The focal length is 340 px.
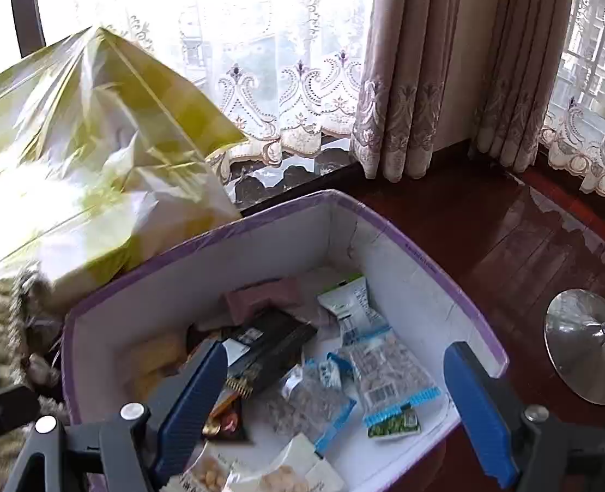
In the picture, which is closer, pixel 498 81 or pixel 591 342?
pixel 591 342

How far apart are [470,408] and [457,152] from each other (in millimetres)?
1537

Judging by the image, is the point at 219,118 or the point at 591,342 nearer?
the point at 219,118

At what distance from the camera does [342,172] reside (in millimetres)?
1201

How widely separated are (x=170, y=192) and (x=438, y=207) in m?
1.16

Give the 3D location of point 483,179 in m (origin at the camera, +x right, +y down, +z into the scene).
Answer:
(0.841, -0.319, 1.391)

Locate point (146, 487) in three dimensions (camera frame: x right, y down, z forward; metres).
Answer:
(-0.033, 0.048, 0.050)

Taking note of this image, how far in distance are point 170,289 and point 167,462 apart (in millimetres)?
265

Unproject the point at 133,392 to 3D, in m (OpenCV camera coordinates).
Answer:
(-0.175, 0.145, 0.287)

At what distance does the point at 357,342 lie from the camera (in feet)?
1.06

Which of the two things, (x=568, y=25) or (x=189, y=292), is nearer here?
(x=189, y=292)

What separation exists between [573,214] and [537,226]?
0.25 metres

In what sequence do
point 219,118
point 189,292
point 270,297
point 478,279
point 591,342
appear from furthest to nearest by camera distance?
point 478,279 > point 591,342 > point 219,118 > point 270,297 > point 189,292

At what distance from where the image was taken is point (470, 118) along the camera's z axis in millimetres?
1268

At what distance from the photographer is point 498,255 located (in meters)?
1.10

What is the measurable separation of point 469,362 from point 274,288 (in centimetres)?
28.8

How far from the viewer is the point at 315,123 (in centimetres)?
108.8

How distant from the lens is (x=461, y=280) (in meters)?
1.03

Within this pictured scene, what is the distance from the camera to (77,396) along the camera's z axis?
207 millimetres

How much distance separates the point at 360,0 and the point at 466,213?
0.91m

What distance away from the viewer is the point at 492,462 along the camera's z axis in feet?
0.20

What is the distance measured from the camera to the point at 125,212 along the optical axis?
0.938 feet

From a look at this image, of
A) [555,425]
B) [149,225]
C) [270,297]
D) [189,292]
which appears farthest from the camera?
[270,297]
